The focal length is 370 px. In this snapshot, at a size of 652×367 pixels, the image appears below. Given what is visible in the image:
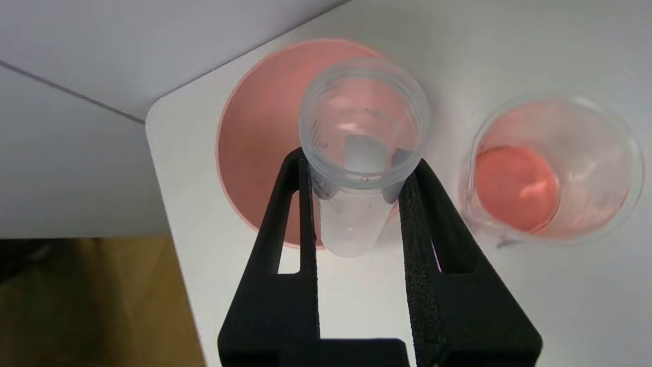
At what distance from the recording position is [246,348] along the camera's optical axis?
6.6 centimetres

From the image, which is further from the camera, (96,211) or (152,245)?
(152,245)

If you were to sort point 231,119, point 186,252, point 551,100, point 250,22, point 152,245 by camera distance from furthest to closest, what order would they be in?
1. point 152,245
2. point 186,252
3. point 250,22
4. point 231,119
5. point 551,100

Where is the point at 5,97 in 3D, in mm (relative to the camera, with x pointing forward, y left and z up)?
(286, 253, 68)

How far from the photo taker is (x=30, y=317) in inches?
49.16

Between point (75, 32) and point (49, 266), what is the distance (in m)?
1.315

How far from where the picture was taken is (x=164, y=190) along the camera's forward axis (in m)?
0.369

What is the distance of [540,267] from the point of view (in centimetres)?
28.1

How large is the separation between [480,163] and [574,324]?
133 millimetres

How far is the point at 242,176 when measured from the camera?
0.292 m

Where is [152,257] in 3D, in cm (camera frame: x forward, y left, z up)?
(115.8, 54.4, -23.1)

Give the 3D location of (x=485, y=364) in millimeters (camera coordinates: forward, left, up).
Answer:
(66, -28, -32)

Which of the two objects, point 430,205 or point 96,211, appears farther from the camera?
point 96,211

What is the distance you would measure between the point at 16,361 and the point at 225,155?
1.494 meters

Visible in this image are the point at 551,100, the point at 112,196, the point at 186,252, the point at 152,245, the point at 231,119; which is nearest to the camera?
the point at 551,100

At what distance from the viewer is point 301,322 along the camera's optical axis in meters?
0.071

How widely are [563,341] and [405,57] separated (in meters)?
0.254

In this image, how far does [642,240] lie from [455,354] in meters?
0.288

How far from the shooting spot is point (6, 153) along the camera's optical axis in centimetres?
35.6

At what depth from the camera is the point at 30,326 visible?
124.4 cm

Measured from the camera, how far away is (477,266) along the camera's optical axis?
3.10 inches

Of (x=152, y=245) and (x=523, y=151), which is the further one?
(x=152, y=245)

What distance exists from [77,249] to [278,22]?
4.090ft
